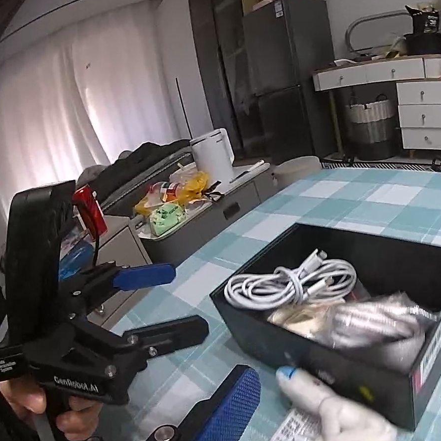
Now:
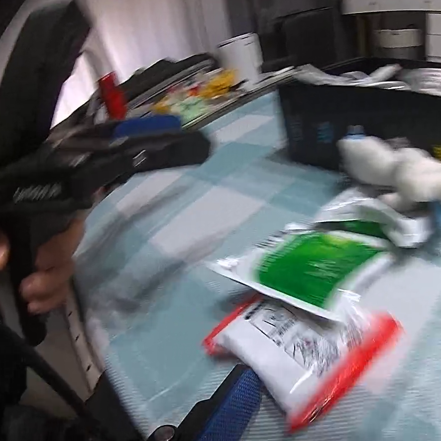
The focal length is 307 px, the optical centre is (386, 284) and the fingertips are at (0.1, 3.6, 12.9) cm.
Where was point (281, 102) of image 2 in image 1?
[223, 316]
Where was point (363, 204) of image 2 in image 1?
out of view
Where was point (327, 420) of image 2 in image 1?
out of view
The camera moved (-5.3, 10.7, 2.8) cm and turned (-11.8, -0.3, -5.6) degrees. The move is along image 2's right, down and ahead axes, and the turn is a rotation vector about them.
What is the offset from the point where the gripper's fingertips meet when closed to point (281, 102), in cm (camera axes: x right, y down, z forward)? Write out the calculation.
Match in image 1: (223, 316)
Lens distortion: too large to triangulate
Depth: about 20.1 cm
Right of the camera: about -8.3 cm
Down from the camera: about -14.5 cm
Offset = (right, down, depth) - fingertips = (-8.3, -14.5, 20.1) - (0.1, 3.6, 12.9) = (-8.4, -18.1, 7.2) cm
Would the fingertips close on that exact spot? no
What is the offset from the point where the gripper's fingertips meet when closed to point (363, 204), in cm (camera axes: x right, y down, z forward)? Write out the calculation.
Match in image 1: out of view, so can't triangulate
Depth: about 16.7 cm
Right of the camera: about -1.3 cm
Down from the camera: about -4.5 cm
Offset = (right, down, depth) - fingertips = (-1.3, -4.5, 16.7) - (0.1, 3.6, 12.9) = (-1.4, -8.1, 3.8) cm
Would the fingertips close on that exact spot? no
